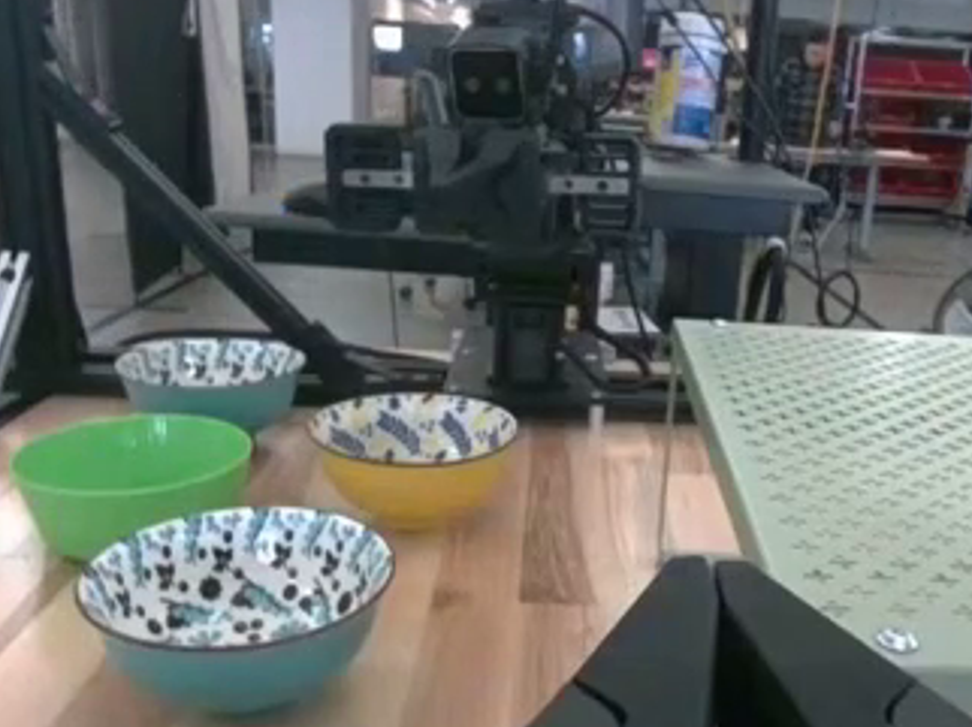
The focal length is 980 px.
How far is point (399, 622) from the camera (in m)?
0.47
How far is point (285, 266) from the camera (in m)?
1.26
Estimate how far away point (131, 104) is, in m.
3.63
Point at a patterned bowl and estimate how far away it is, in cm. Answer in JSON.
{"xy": [185, 390], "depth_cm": 61.1}
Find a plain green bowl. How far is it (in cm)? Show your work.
Location: (113, 466)
Opposite edges: (31, 510), (244, 432)
Span in pixels = sqrt((244 - 31)**2 + (510 - 432)**2) = 227 px
Real span ~ 11.7 cm
Distance from the camera = focal length * real span / span in pixels = 980 * 11.7 / 227 = 50.5 cm
